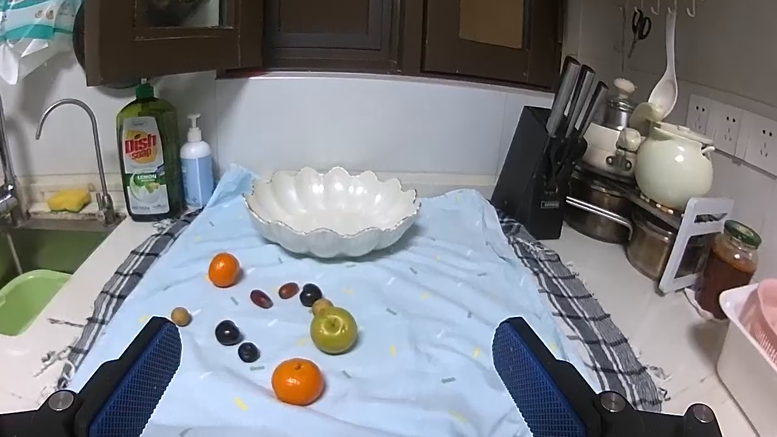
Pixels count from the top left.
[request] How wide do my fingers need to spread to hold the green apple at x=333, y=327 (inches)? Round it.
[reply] 2 in.
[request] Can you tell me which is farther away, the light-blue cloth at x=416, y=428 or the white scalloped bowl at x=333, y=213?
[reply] The white scalloped bowl.
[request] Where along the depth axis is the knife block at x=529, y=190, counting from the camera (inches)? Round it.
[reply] 25 in.
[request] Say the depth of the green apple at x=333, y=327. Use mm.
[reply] 367 mm.
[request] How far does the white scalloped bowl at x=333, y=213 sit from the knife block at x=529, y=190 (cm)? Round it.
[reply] 36 cm.
